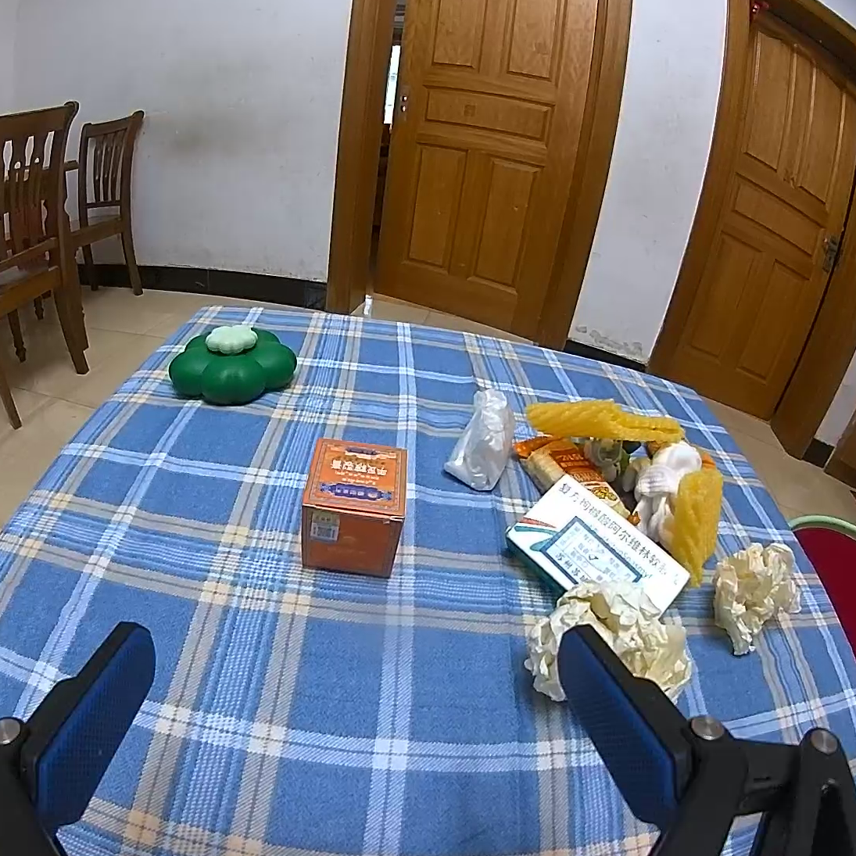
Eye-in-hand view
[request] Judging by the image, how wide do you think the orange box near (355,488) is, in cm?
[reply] 4.3 cm.
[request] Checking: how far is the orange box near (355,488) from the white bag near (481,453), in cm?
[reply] 9.7 cm.
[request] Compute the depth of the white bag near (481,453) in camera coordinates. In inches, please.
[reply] 10.7 in.
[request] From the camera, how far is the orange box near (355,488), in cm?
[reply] 21.2 cm.
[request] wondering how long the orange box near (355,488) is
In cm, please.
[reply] 6.1 cm.
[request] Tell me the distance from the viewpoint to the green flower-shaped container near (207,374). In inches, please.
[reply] 12.6 in.
